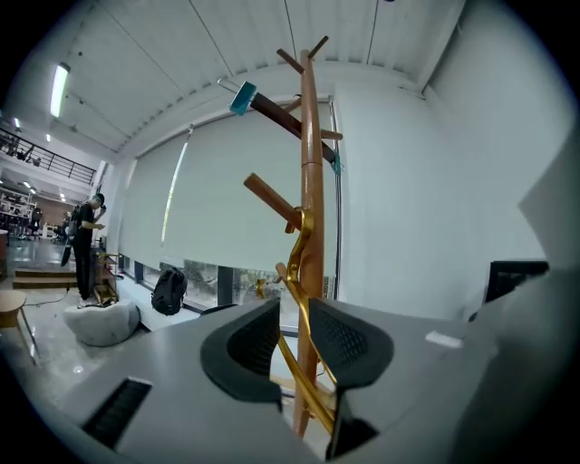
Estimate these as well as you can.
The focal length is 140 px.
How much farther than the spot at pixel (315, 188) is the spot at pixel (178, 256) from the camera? 926 millimetres.
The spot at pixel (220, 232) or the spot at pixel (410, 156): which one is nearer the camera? The spot at pixel (410, 156).
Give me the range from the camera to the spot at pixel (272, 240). 964 millimetres.
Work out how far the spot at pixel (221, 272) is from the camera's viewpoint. 1075 millimetres.
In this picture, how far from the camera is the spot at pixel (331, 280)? 941 millimetres.
